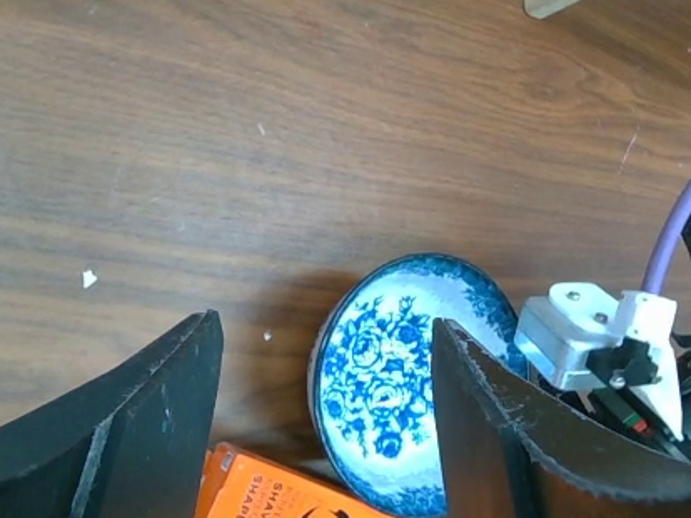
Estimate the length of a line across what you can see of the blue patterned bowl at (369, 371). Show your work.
Real size ≈ 11.4 cm
Opposite edges: (347, 483), (473, 266)
Size in pixels = √((473 − 347)² + (483 − 266)²) = 251 px
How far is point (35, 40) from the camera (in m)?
0.282
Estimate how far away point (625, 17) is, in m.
0.482
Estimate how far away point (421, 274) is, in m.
0.319
